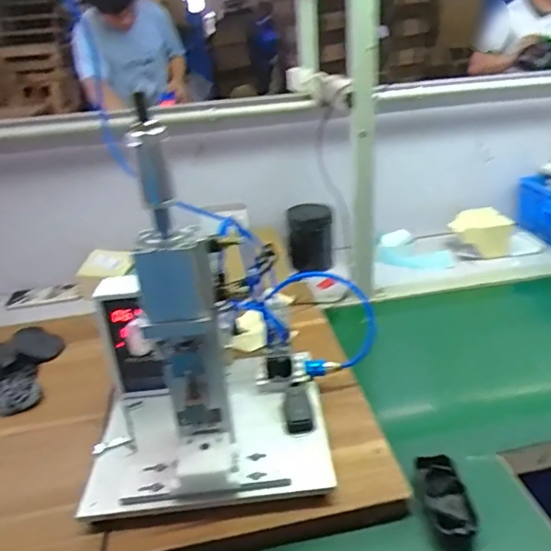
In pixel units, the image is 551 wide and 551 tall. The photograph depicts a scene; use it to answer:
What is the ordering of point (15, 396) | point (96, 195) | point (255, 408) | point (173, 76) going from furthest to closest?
point (173, 76)
point (96, 195)
point (15, 396)
point (255, 408)

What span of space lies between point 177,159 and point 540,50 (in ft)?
6.919

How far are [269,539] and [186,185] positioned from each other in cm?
73.4

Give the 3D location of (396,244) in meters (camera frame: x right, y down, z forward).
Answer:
(0.299, -0.077, 1.246)

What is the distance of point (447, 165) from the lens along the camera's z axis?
1.330 meters

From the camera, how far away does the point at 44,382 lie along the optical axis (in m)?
0.872

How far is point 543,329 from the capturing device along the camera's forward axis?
1062 millimetres

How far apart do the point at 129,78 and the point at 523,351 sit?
1.583 metres

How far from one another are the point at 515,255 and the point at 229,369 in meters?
0.799

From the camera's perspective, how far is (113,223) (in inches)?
51.77

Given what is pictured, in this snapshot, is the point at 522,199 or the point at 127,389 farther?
the point at 522,199

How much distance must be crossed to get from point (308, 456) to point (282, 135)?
2.620 ft

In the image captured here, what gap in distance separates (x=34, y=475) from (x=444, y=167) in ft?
3.731

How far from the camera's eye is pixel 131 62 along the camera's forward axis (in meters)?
1.779

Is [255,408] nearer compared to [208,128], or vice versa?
[255,408]

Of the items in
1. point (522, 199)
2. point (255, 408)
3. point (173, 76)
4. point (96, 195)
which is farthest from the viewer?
point (173, 76)

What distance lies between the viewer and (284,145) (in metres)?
1.241

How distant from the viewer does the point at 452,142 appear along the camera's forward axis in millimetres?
1298

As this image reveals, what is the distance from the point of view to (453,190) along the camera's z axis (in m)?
1.375

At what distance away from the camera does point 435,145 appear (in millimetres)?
1290

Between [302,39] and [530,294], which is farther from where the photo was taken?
[302,39]

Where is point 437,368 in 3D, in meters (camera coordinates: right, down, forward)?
(0.330, 0.189, 1.033)

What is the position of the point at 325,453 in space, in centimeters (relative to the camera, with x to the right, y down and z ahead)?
(6.3, 22.4, 65.0)
